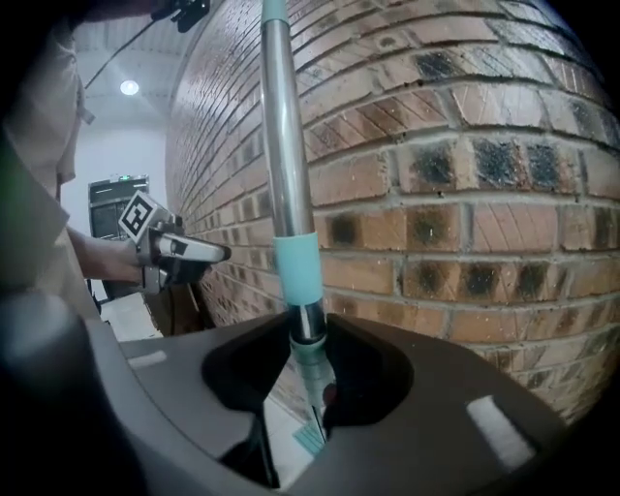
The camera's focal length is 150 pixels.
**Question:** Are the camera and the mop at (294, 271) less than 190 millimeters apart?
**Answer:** Yes

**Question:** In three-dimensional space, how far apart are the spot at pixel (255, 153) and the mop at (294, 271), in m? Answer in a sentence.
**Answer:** Measured point to point, the spot at pixel (255, 153) and the mop at (294, 271) are 0.29 meters apart.

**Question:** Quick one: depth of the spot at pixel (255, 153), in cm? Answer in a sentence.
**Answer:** The spot at pixel (255, 153) is at a depth of 26 centimeters.

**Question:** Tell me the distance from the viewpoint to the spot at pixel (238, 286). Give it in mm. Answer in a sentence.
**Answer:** The camera is separated from the spot at pixel (238, 286) by 461 millimeters.

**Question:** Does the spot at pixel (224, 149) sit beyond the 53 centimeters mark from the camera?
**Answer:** No

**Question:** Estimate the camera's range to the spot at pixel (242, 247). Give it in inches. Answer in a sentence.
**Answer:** Seen from the camera, the spot at pixel (242, 247) lies at a depth of 15 inches.

